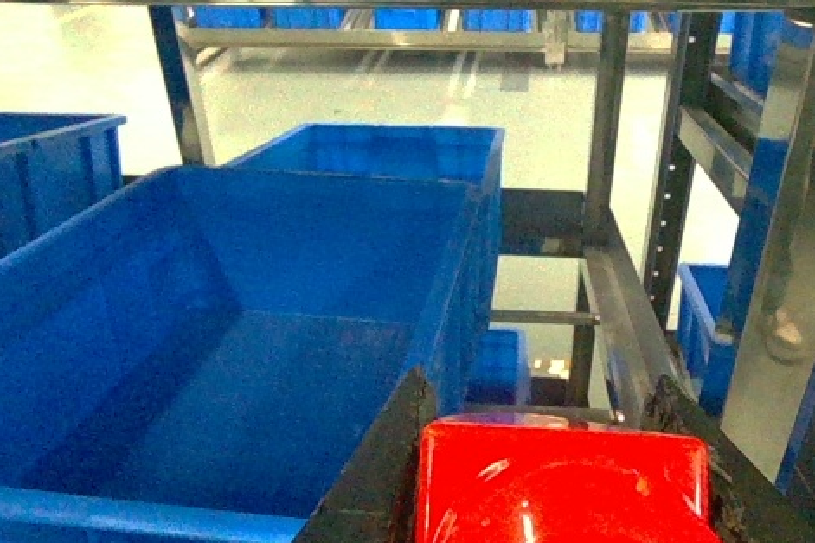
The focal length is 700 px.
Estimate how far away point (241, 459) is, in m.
0.55
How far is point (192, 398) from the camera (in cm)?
60.9
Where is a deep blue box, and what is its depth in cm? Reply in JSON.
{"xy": [715, 376], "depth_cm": 35.9}
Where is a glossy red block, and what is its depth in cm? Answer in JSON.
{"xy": [561, 526], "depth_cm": 6.6}
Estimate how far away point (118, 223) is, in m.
0.60
